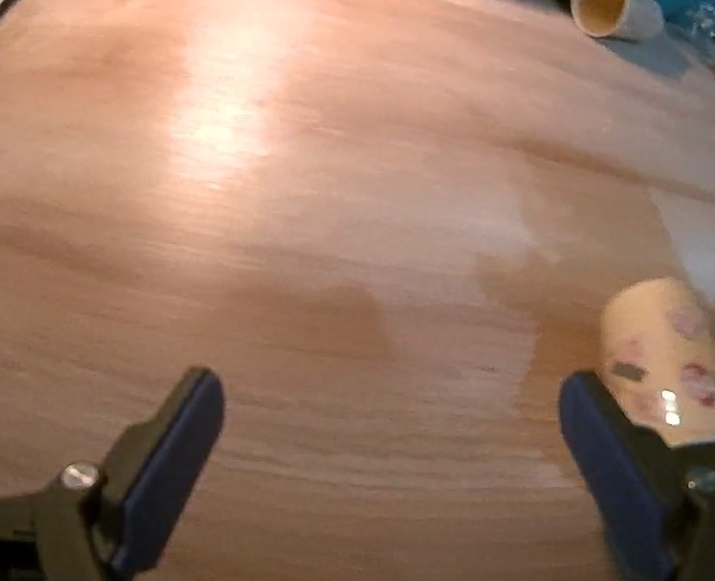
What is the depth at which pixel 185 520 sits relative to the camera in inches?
6.13

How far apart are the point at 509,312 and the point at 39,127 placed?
0.266m

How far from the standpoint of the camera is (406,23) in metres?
0.332

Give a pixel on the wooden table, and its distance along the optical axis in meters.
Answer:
(308,175), 0.241 meters

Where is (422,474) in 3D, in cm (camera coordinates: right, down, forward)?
(2.4, 7.1, 18.1)

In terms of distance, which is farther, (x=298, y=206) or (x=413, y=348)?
(x=298, y=206)

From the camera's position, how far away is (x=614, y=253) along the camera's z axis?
258mm

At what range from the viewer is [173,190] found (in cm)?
22.1

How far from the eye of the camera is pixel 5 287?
0.589 feet

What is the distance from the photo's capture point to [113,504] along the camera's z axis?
0.227 feet

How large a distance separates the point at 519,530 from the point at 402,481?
0.053 m

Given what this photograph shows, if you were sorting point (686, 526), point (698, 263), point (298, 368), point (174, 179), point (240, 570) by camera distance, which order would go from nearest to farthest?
1. point (686, 526)
2. point (240, 570)
3. point (298, 368)
4. point (174, 179)
5. point (698, 263)

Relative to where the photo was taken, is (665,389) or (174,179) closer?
(665,389)

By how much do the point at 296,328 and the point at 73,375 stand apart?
3.69 inches

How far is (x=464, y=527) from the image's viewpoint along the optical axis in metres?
0.173

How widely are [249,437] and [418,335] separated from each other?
0.269 feet

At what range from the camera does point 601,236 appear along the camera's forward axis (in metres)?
0.261

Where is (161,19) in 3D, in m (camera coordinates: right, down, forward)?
(-0.138, -0.181, 0.285)
